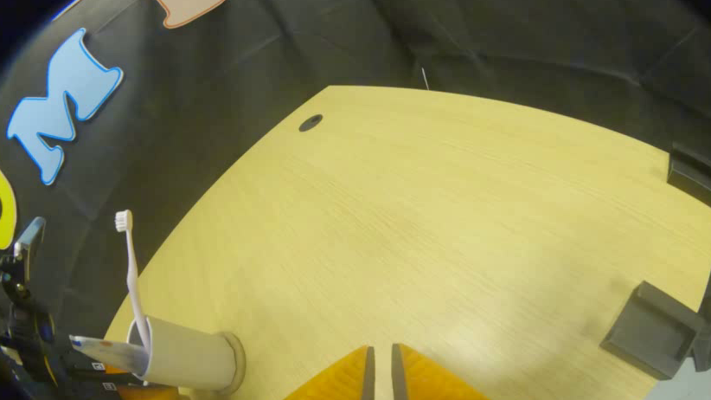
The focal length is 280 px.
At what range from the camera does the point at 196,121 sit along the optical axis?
54.8cm

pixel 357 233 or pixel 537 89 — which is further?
pixel 537 89

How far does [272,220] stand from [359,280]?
183 mm

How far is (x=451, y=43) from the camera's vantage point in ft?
1.802

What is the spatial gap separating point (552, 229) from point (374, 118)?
32.7 centimetres

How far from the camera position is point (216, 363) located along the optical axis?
20.3 cm

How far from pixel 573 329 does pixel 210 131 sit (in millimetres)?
707

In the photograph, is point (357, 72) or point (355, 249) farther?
point (357, 72)

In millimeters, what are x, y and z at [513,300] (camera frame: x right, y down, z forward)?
(103, 70, 153)

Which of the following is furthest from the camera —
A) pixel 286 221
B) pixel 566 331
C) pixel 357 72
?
pixel 357 72

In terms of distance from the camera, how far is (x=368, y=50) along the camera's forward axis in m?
0.701

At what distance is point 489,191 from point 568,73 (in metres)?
0.390

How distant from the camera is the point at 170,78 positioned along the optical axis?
459mm

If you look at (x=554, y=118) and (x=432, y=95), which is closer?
(x=554, y=118)

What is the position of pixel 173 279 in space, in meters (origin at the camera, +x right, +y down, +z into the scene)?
(-0.335, 0.144, 0.423)

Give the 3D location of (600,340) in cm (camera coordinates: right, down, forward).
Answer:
(14.6, 8.5, 10.1)

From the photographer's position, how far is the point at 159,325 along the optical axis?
175 mm

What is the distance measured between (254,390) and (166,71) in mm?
650

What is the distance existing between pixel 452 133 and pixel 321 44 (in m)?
0.521

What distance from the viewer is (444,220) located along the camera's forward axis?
0.759ft

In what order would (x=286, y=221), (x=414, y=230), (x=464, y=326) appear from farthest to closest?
1. (x=286, y=221)
2. (x=414, y=230)
3. (x=464, y=326)

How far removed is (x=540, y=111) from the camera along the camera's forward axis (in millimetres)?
270

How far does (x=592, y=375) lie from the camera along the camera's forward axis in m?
0.088
